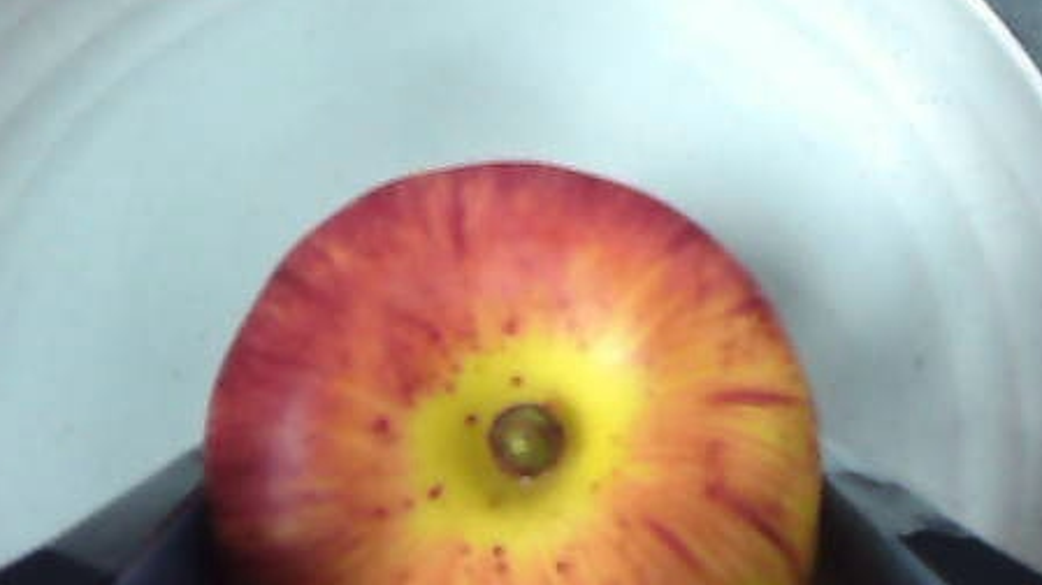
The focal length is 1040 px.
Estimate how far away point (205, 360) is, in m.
0.18
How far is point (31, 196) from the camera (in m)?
0.19
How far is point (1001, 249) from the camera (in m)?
0.15
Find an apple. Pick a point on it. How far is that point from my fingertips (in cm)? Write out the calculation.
Where the fingertips would meet: pixel (519, 451), depth ≈ 13.4 cm
Apple: pixel (514, 463), depth ≈ 10.1 cm
Forward = object depth − fingertip depth = 10.1 − 13.4 = -3.3 cm
Right of the fingertips ≈ 0.0 cm
Down from the fingertips ≈ -0.5 cm
Distance = √(forward² + right² + down²) = √((-3.3)² + 0.0² + (-0.5)²) = 3.3 cm
